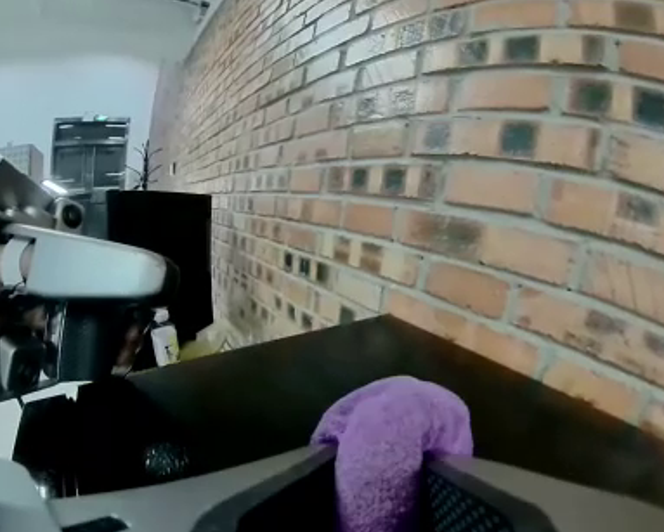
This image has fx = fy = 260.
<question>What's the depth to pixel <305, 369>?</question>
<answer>Its depth is about 21.6 centimeters.</answer>
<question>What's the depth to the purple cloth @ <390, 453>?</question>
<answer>Its depth is about 7.6 centimeters.</answer>
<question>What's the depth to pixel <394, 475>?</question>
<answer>Its depth is about 7.1 centimeters.</answer>
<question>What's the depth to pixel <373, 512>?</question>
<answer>Its depth is about 6.5 centimeters.</answer>
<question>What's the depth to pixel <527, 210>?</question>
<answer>Its depth is about 23.8 centimeters.</answer>
